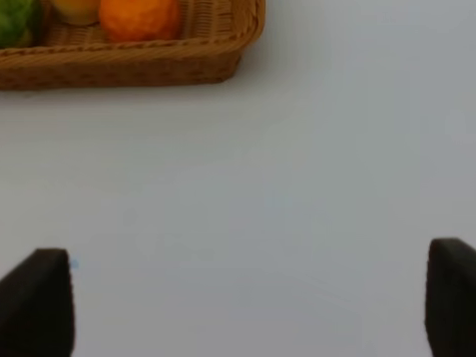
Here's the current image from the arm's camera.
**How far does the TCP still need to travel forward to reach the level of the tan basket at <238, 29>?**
43.2 centimeters in the pointing direction.

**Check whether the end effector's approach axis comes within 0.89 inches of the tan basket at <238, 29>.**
No

